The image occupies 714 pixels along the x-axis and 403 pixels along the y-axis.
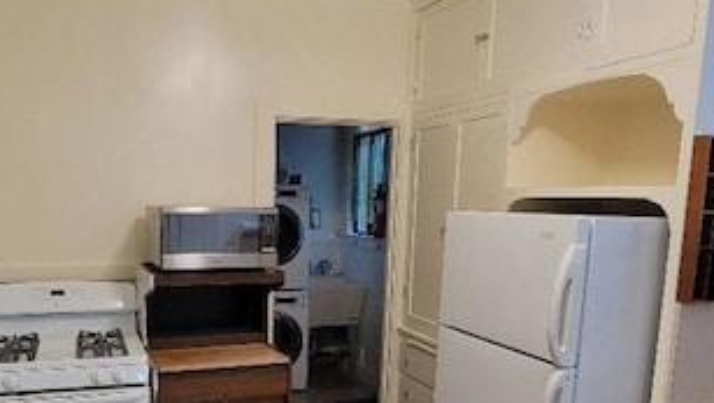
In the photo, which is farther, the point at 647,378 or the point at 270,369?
the point at 270,369

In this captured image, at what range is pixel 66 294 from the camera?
2.77 meters

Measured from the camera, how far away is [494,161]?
3.01 m

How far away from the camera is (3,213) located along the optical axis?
2798 millimetres

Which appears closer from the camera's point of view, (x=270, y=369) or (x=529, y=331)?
(x=529, y=331)

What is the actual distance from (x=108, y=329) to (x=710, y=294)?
2.41m

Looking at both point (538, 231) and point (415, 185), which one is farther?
point (415, 185)

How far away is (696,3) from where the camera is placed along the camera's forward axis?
2.18 metres

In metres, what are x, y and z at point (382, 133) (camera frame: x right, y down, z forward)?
(0.15, -0.49, 4.92)

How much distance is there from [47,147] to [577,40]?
2.37 m

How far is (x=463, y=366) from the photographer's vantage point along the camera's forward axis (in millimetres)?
2473

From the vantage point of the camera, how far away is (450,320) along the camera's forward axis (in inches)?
101

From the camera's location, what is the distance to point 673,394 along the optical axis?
2165 millimetres

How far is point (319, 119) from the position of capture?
3.51 meters

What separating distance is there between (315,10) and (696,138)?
2021 mm

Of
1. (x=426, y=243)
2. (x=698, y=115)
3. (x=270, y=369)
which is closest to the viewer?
(x=698, y=115)

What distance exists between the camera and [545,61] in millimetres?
2773

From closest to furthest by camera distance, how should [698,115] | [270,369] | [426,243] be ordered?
[698,115], [270,369], [426,243]

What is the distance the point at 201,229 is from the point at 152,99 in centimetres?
82

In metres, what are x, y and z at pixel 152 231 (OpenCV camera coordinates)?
(-1.01, 0.15, 2.91)

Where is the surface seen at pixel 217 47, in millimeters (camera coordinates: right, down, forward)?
(-748, -788, 3261)

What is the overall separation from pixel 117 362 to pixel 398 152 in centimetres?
202

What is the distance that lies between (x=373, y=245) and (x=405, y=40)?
1784 mm
